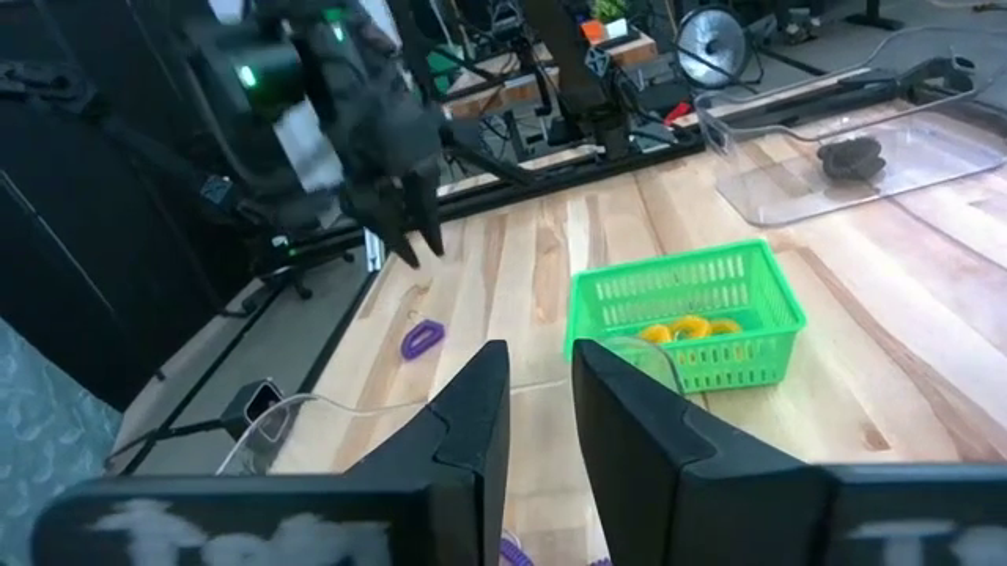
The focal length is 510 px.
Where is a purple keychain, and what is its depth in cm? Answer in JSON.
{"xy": [425, 335], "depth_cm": 54.0}
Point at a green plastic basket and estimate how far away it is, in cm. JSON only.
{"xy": [721, 282], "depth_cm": 41.2}
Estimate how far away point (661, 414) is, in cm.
7.3
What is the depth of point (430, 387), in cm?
46.6
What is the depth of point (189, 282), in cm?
296.2
